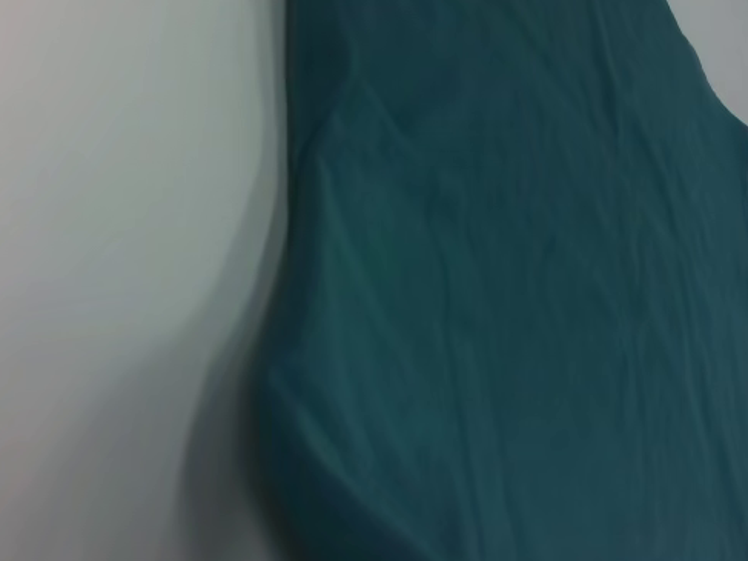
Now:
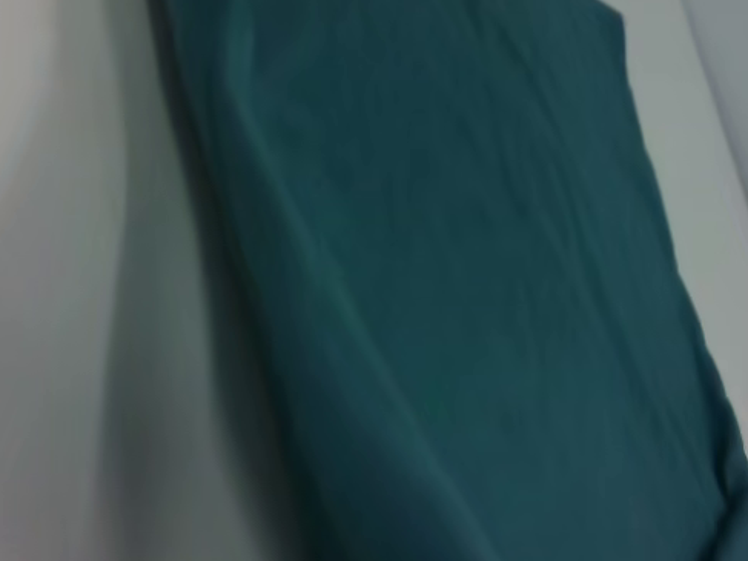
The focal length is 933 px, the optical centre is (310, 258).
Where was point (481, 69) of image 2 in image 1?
[613, 165]
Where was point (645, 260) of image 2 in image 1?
out of view
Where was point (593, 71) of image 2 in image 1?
[718, 182]
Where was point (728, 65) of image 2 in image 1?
out of view
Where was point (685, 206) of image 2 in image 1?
out of view
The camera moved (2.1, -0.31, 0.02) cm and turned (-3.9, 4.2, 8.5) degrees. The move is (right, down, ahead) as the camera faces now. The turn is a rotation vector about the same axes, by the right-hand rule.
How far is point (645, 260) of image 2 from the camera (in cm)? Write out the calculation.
Same point in image 1: out of view, so can't triangulate
Depth ≈ 63.4 cm
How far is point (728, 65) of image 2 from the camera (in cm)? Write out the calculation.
Same point in image 1: out of view, so can't triangulate
Depth ≈ 112.6 cm
